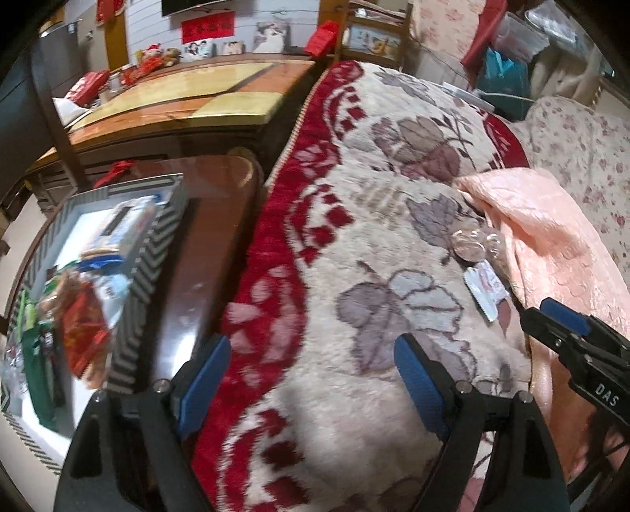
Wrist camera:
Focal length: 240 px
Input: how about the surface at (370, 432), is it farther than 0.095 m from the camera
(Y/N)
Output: Y
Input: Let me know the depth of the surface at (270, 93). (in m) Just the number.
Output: 0.460
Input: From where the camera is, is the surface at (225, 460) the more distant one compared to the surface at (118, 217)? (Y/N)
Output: N
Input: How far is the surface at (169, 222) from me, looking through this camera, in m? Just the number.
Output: 0.208
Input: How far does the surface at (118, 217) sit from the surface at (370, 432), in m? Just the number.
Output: 0.309
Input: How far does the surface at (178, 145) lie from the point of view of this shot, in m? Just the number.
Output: 0.450
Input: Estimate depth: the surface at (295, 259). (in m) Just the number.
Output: 0.235
